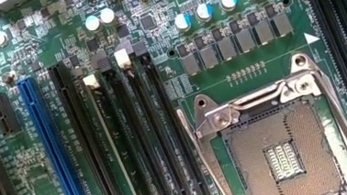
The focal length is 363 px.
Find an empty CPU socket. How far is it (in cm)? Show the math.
Position in the image: (287, 162)
Edges: (241, 179), (327, 142)
Size in the image = √((327 - 241)² + (179 - 142)²) = 94 px
True size ≈ 4.9 cm
Distance from the camera = focal length × true size / size in the image = 363 × 4.9 / 94 = 18.9 cm
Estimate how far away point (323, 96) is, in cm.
19.2
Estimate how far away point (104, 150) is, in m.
0.211
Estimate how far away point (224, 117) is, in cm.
19.4
